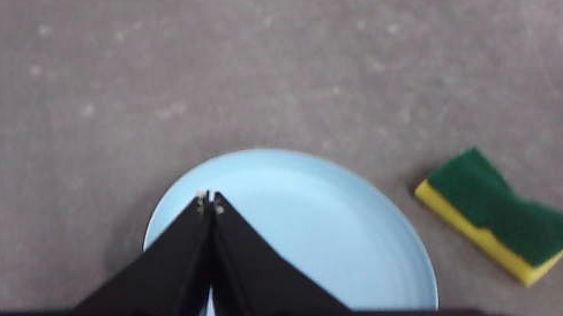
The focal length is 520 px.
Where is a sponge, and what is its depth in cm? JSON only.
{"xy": [525, 235], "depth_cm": 39.3}
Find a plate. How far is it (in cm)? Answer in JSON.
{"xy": [337, 230], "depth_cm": 41.2}
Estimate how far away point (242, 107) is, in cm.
51.8
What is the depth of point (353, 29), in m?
0.649
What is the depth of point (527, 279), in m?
0.389
